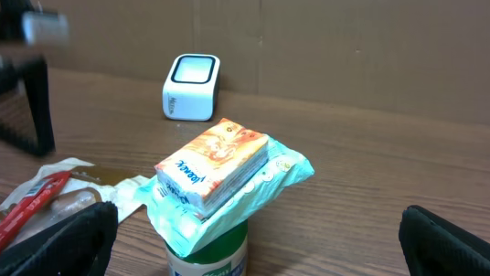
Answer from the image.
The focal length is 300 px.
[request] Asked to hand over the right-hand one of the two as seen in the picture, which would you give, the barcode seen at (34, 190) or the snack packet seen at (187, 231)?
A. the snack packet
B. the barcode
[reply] A.
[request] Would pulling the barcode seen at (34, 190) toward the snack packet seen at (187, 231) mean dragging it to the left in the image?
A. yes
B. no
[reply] B.
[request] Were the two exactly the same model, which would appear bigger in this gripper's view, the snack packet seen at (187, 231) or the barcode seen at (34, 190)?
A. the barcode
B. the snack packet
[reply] B.
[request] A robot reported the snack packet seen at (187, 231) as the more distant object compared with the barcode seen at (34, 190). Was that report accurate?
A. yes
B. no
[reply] B.
